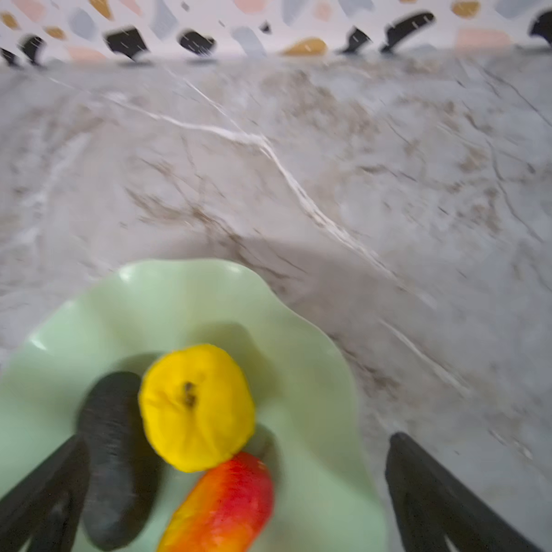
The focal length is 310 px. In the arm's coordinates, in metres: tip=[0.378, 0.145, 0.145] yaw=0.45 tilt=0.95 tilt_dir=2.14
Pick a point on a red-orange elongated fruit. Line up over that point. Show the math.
Red-orange elongated fruit: pixel (225, 510)
Spot straight below the gripper: (267, 443)
Error right in the picture ≈ -0.022 m
Error up in the picture ≈ -0.029 m
Picture right, in the arm's axes = (cos(yaw), sin(yaw)) = (cos(0.45), sin(0.45)) = (0.900, 0.435)
Picture up, in the arm's axes = (-sin(yaw), cos(yaw)) = (-0.435, 0.900)
Move = error right × picture right + error up × picture up = -0.022 × (0.900, 0.435) + (-0.029) × (-0.435, 0.900) = (-0.007, -0.036) m
Goal = tip + move = (0.378, 0.145) + (-0.007, -0.036) = (0.371, 0.109) m
Distance to move = √((-0.007)² + (-0.036)²) = 0.037 m
Lined up already (within 0.02 m)? 0.037 ≥ 0.02, so no
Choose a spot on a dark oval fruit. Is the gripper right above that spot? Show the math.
Dark oval fruit: pixel (124, 461)
Spot straight below the gripper: (267, 443)
Error right in the picture ≈ -0.079 m
Error up in the picture ≈ -0.007 m
Picture right, in the arm's axes = (cos(yaw), sin(yaw)) = (cos(0.45), sin(0.45)) = (0.900, 0.435)
Picture up, in the arm's axes = (-sin(yaw), cos(yaw)) = (-0.435, 0.900)
Move = error right × picture right + error up × picture up = -0.079 × (0.900, 0.435) + (-0.007) × (-0.435, 0.900) = (-0.068, -0.041) m
Goal = tip + move = (0.378, 0.145) + (-0.068, -0.041) = (0.310, 0.104) m
Distance to move = √((-0.068)² + (-0.041)²) = 0.079 m
Lined up (within 0.02 m)? 0.079 ≥ 0.02, so no
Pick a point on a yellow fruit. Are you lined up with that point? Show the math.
Yellow fruit: pixel (195, 397)
Spot straight below the gripper: (267, 443)
Error right in the picture ≈ -0.033 m
Error up in the picture ≈ 0.021 m
Picture right, in the arm's axes = (cos(yaw), sin(yaw)) = (cos(0.45), sin(0.45)) = (0.900, 0.435)
Picture up, in the arm's axes = (-sin(yaw), cos(yaw)) = (-0.435, 0.900)
Move = error right × picture right + error up × picture up = -0.033 × (0.900, 0.435) + 0.021 × (-0.435, 0.900) = (-0.039, 0.005) m
Goal = tip + move = (0.378, 0.145) + (-0.039, 0.005) = (0.339, 0.150) m
Distance to move = √((-0.039)² + 0.005²) = 0.039 m
Lined up (within 0.02 m)? 0.039 ≥ 0.02, so no
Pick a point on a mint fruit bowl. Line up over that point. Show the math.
Mint fruit bowl: pixel (164, 305)
Spot straight below the gripper: (267, 443)
Error right in the picture ≈ -0.064 m
Error up in the picture ≈ 0.080 m
Picture right, in the arm's axes = (cos(yaw), sin(yaw)) = (cos(0.45), sin(0.45)) = (0.900, 0.435)
Picture up, in the arm's axes = (-sin(yaw), cos(yaw)) = (-0.435, 0.900)
Move = error right × picture right + error up × picture up = -0.064 × (0.900, 0.435) + 0.080 × (-0.435, 0.900) = (-0.092, 0.044) m
Goal = tip + move = (0.378, 0.145) + (-0.092, 0.044) = (0.286, 0.189) m
Distance to move = √((-0.092)² + 0.044²) = 0.102 m
Lined up already (within 0.02 m)? 0.102 ≥ 0.02, so no
